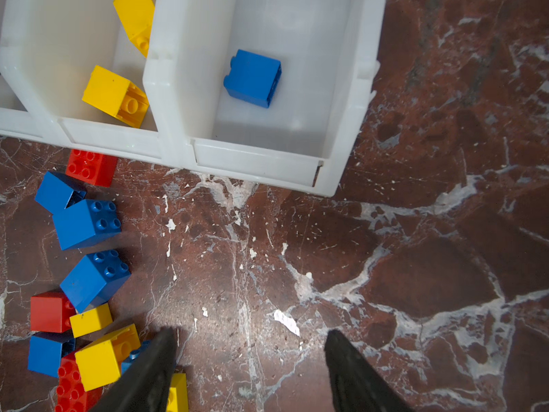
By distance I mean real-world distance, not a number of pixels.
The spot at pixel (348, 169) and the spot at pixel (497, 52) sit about 133 millimetres from each other.
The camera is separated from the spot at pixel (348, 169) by 202 millimetres.
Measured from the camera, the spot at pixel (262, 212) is 206 millimetres away.
